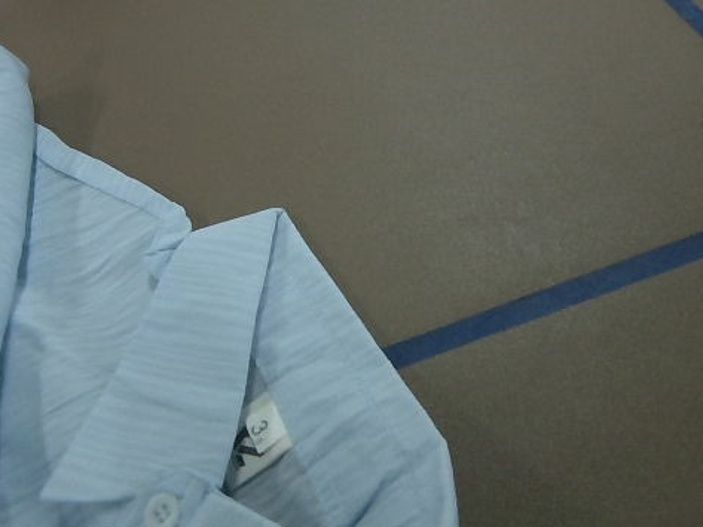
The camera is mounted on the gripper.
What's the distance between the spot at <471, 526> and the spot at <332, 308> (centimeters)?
9.2 cm
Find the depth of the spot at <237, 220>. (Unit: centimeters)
29.3 cm
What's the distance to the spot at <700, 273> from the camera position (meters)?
0.232 m
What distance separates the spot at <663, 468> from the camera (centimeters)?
20.0 cm
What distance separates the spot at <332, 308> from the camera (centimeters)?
25.9 cm
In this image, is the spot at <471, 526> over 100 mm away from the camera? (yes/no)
yes
